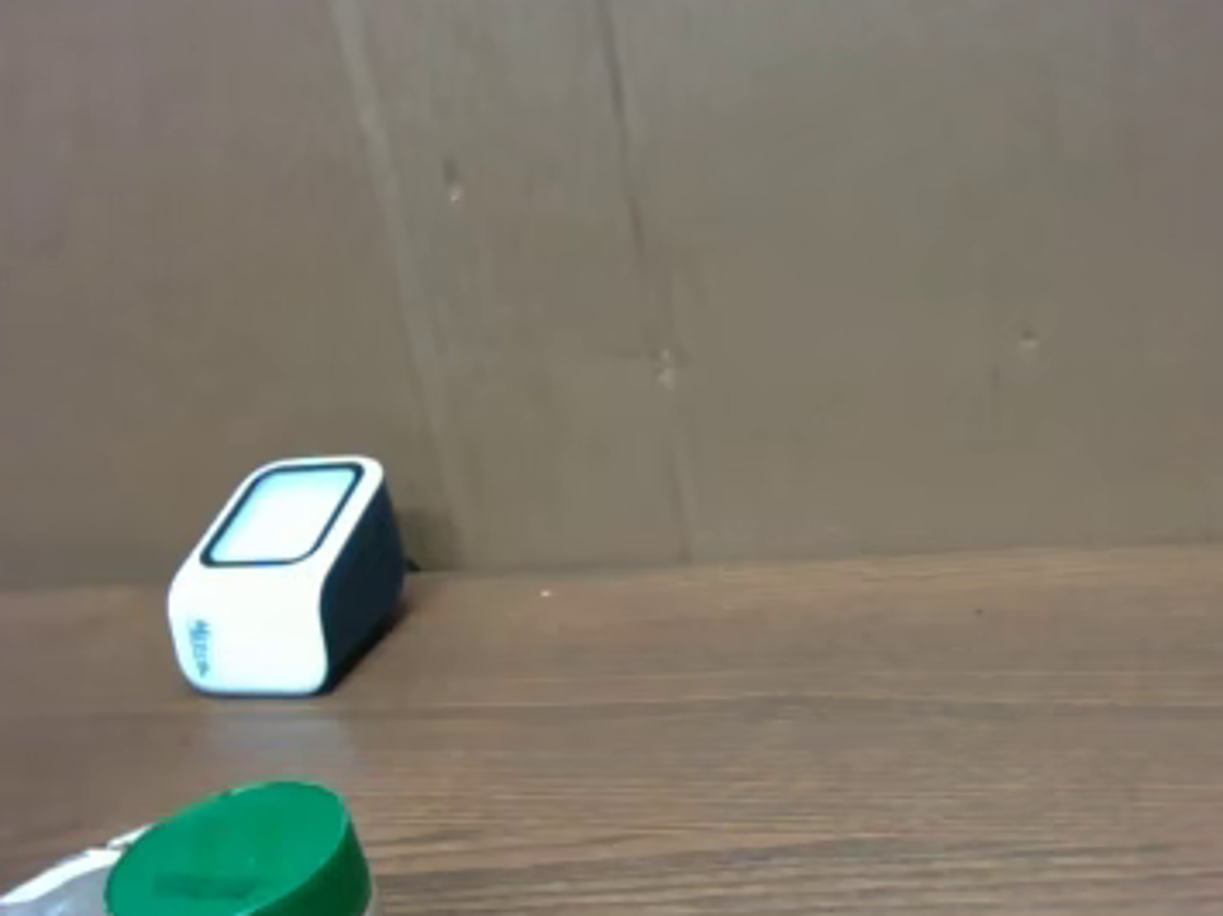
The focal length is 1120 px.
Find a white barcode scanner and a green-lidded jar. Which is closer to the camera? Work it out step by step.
White barcode scanner: at (284, 597), depth ≈ 55.6 cm
Green-lidded jar: at (235, 893), depth ≈ 29.0 cm
Comparison: 29.0 < 55.6
Answer: green-lidded jar
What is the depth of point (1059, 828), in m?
0.400
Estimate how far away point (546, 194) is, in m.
0.594
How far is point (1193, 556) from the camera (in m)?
0.584
